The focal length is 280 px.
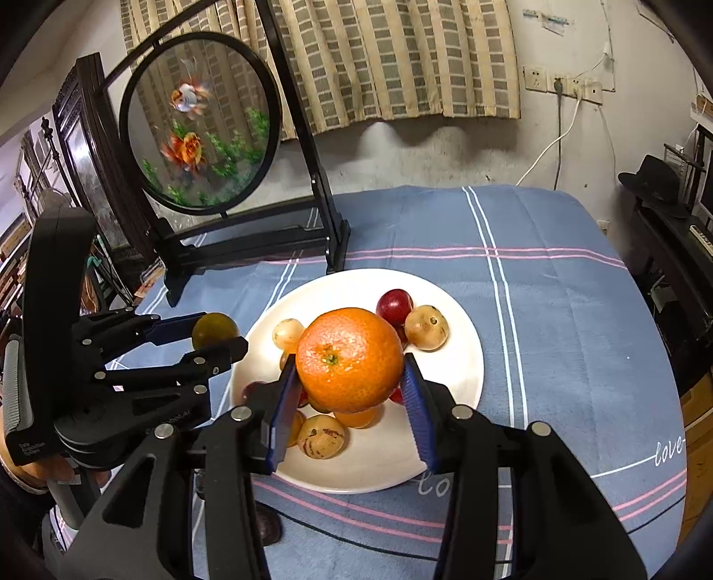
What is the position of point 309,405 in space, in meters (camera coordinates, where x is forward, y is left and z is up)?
(0.256, 0.044, -0.115)

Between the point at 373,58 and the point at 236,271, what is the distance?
0.715 meters

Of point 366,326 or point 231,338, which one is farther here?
point 231,338

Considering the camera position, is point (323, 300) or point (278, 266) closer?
point (323, 300)

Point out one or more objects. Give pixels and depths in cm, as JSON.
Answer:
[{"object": "orange", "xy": [349, 359], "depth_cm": 9.6}]

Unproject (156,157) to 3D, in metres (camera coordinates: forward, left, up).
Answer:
(0.320, 0.319, 0.216)

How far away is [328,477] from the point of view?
7.44 inches

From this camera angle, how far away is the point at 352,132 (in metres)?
0.874

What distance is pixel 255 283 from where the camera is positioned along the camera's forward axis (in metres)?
0.429

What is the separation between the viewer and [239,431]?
0.064 metres

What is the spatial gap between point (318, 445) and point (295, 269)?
0.299 metres

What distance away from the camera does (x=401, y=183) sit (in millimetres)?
994

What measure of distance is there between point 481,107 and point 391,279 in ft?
2.253

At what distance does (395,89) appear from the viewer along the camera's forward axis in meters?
0.653

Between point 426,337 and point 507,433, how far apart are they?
0.191 metres

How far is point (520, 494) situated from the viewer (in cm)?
4.8

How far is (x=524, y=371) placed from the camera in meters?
0.221

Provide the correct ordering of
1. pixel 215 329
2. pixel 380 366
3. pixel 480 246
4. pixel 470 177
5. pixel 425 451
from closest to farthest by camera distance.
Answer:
pixel 425 451, pixel 380 366, pixel 215 329, pixel 480 246, pixel 470 177
